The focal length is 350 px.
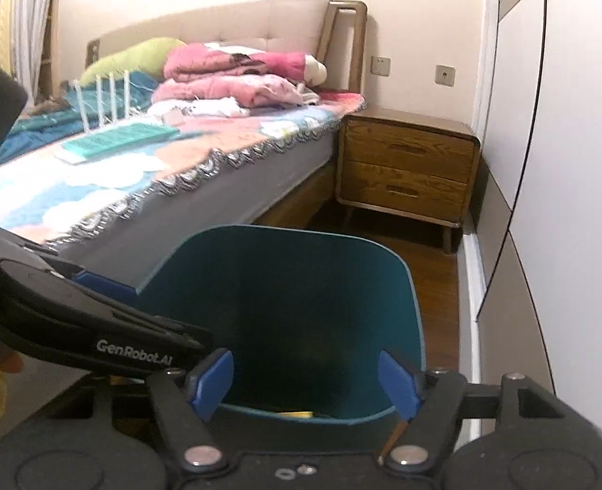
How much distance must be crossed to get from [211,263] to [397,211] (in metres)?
0.975

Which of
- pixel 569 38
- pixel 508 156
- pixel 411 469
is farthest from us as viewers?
pixel 508 156

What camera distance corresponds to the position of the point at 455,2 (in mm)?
1082

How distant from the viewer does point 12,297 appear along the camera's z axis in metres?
0.080

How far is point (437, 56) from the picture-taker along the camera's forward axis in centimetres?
123.2

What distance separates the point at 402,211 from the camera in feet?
3.981

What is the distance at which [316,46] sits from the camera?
4.267ft

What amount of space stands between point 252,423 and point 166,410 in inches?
4.60

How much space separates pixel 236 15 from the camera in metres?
1.349

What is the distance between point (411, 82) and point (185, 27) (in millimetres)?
1124

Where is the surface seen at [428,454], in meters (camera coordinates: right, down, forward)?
(0.023, 0.038, 0.053)

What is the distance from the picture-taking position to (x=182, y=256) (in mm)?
324

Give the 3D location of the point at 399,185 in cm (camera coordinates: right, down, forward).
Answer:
(34.1, -21.0, 118.0)

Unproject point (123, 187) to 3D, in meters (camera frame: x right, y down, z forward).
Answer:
(-0.238, -0.081, 0.423)

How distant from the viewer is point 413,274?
3.606 ft

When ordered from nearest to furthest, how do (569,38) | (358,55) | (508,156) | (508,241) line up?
(569,38)
(508,241)
(508,156)
(358,55)

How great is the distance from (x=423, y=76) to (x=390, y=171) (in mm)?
523

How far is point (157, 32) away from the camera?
4.896ft

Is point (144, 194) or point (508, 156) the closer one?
point (144, 194)

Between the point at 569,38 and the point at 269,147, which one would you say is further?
the point at 269,147

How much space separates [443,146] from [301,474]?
117.1 cm

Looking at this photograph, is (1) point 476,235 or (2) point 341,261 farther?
(1) point 476,235

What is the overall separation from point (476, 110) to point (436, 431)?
1509mm
